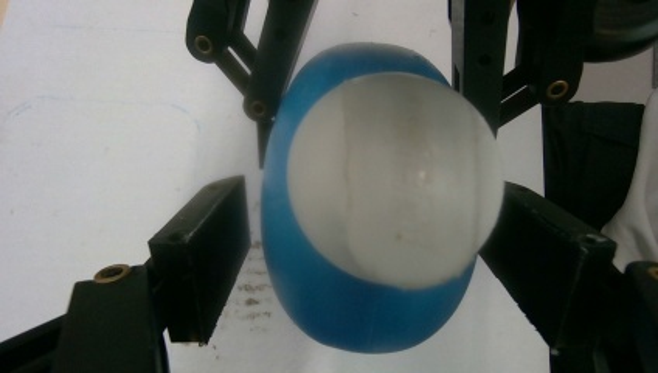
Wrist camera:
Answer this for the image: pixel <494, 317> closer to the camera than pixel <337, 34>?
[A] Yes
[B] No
A
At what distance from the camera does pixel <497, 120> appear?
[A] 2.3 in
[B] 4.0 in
B
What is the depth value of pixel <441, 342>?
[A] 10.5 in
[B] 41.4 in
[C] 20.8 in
A
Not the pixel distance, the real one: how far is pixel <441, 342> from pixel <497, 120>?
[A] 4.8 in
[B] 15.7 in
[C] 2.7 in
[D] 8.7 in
D
